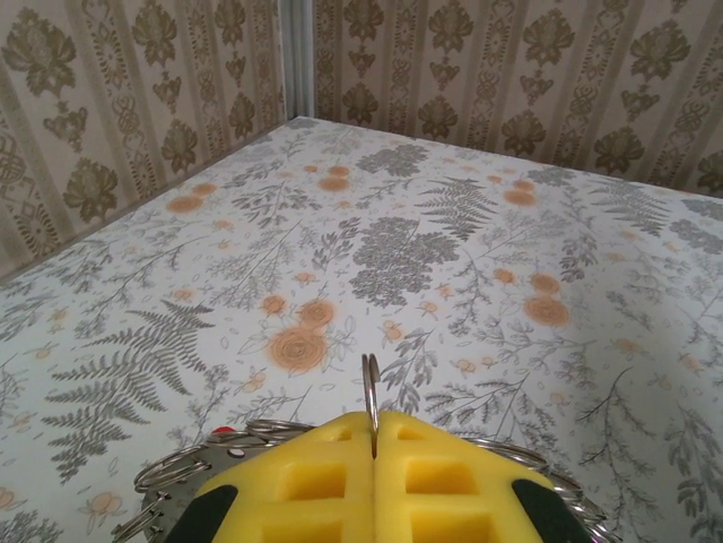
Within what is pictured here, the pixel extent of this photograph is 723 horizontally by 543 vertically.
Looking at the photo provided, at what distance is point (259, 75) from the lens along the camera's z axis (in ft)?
2.320

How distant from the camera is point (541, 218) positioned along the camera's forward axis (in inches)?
20.56

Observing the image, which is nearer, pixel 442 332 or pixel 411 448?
pixel 411 448

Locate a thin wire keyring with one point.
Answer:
[372,388]

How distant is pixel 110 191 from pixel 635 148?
28.11 inches

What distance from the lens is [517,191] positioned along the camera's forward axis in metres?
0.578

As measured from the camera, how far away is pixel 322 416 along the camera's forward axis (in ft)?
0.968

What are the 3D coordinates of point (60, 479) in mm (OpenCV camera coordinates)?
(-177, 120, 253)

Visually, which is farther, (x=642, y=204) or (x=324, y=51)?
(x=324, y=51)

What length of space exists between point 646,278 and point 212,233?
1.463ft

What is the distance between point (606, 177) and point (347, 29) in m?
0.465

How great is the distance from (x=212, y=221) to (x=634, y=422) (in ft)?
1.408

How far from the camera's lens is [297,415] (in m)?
0.295

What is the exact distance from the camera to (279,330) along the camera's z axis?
0.356 m

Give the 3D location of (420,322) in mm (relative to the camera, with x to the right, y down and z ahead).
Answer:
(47, 43, 371)

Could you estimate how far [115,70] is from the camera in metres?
0.473

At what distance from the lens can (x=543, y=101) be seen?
65.9 centimetres

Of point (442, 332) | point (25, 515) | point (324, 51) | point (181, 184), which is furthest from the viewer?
point (324, 51)
